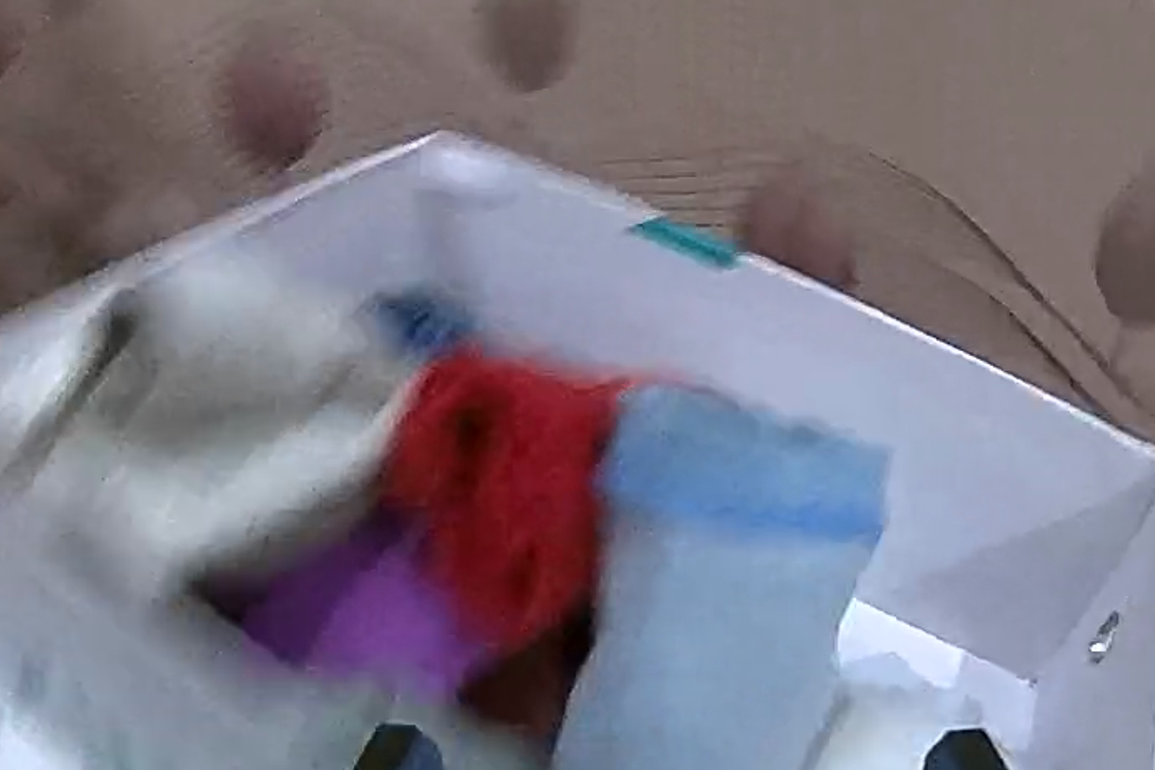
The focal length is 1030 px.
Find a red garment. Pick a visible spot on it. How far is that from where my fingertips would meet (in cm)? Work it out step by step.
Where the fingertips would meet: at (685, 748), depth ≈ 12.9 cm
Red garment: at (496, 450), depth ≈ 21.3 cm
Forward = object depth - fingertip depth = 21.3 - 12.9 = 8.4 cm
Right of the fingertips ≈ -3.9 cm
Down from the fingertips ≈ -4.0 cm
Total distance = sqrt(forward^2 + right^2 + down^2) = sqrt(8.4^2 + (-3.9)^2 + (-4.0)^2) = 10.1 cm
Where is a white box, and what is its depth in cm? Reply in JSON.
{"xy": [1033, 525], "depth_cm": 34.1}
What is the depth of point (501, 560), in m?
0.214
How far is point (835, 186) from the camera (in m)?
0.426
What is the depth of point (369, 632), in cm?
22.7
